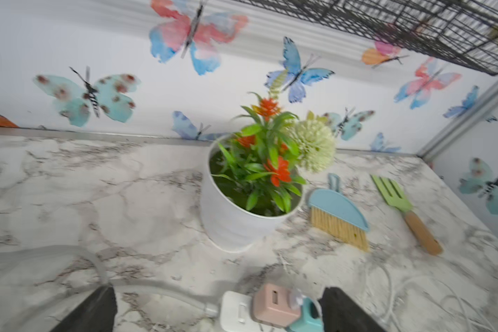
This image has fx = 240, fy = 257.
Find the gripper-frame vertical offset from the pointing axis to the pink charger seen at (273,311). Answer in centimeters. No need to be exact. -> It's 16cm down.
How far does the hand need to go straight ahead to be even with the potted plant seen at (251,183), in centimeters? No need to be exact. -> Around 16cm forward.
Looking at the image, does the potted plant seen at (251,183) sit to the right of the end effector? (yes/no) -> yes
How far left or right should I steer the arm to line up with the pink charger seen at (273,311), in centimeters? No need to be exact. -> Best guess: 6cm right.
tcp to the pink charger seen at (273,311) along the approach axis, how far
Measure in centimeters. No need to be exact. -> Something like 9cm.
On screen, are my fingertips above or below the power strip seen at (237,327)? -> The fingertips appear above the power strip seen at (237,327) in the camera image.
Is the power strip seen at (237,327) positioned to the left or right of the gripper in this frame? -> Hmm, right.
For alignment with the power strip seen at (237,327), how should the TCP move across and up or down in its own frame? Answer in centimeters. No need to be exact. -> Shift 2cm right and 19cm down.
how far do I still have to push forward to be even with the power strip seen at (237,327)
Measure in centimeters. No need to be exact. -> Roughly 10cm ahead of the tips.
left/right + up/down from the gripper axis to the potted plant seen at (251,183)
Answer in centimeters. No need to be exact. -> Move 4cm right and 5cm down.
